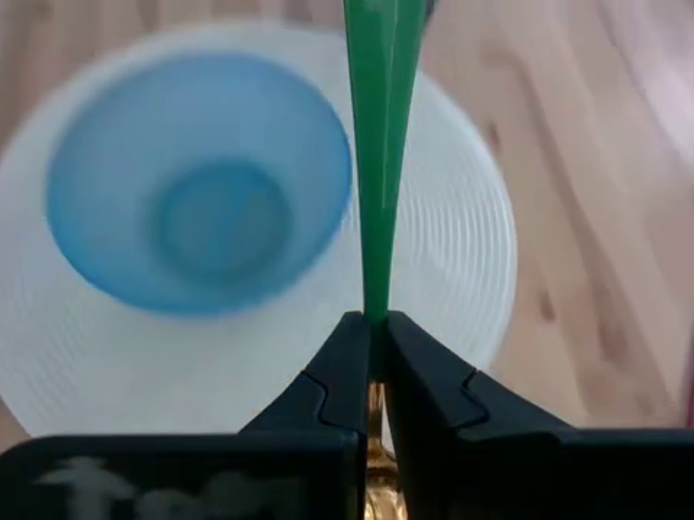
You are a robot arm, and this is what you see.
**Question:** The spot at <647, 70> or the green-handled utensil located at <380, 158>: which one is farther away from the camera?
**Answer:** the spot at <647, 70>

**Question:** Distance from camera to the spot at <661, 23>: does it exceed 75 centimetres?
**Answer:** no

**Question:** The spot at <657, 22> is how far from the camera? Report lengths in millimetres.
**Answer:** approximately 434 millimetres

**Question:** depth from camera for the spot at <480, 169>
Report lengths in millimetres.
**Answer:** approximately 357 millimetres

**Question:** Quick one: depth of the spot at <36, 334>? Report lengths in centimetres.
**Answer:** approximately 28.8 centimetres

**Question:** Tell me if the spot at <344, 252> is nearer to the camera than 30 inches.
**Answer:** yes

